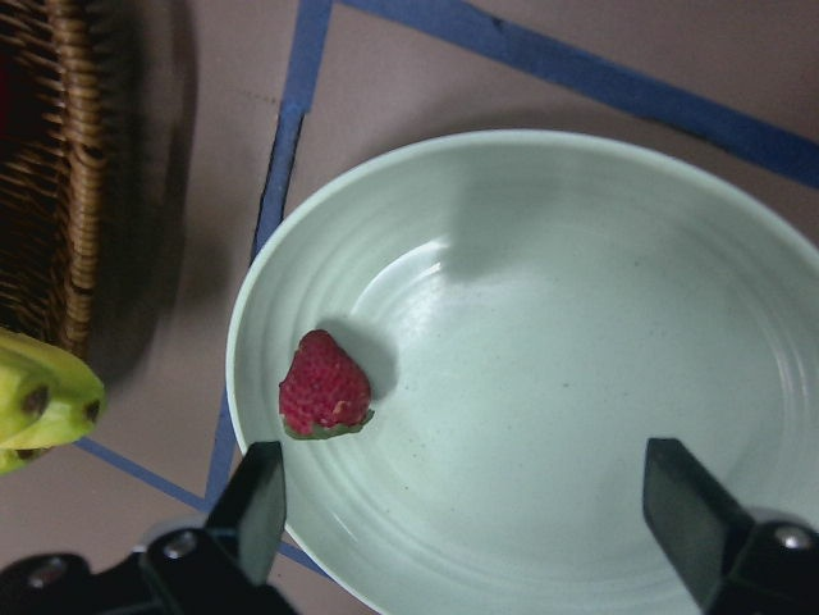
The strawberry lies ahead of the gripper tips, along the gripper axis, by 31 millimetres.
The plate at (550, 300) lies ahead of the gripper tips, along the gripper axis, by 23 millimetres.
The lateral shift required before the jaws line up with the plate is 26 millimetres right.
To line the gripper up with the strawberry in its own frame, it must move 7 millimetres up.
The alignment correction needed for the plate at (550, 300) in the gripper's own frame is 26 millimetres right and 36 millimetres up.
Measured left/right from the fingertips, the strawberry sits 42 millimetres left.
